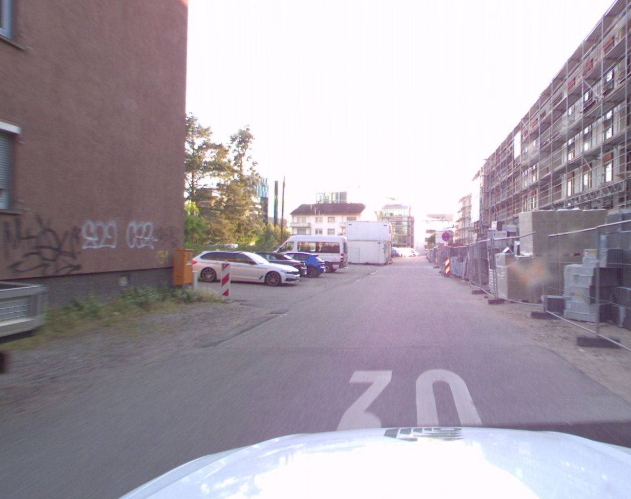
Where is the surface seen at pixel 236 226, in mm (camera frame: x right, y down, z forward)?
(-9955, -3143, 69026)

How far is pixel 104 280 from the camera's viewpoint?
11.7m

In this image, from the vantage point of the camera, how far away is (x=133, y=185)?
41.1ft

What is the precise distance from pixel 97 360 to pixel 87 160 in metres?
5.01

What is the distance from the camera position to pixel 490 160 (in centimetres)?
5174

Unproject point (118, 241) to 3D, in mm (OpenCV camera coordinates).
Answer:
(-4286, -183, 12088)

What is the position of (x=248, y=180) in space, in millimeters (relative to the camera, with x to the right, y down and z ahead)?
(-8759, -9866, 72353)

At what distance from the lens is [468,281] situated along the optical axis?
2350 cm

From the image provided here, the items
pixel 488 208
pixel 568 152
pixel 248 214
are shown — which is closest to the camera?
pixel 568 152

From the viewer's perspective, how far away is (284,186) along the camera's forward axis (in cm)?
3997

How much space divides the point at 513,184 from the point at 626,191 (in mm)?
30800

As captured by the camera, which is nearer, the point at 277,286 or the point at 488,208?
the point at 277,286

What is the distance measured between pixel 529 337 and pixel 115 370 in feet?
21.1

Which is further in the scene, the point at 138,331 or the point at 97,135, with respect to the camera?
the point at 97,135

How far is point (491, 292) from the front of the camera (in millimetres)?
14627

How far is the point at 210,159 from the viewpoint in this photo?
60829mm

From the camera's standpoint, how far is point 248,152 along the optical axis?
7205 cm

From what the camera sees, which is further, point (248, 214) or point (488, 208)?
point (248, 214)

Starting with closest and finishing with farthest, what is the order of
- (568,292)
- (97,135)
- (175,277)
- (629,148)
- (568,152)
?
(97,135), (568,292), (175,277), (629,148), (568,152)

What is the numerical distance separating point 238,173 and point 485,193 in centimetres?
3377

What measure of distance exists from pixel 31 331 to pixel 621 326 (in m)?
9.65

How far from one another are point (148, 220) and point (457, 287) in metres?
12.4

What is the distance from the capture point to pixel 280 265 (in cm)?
2222
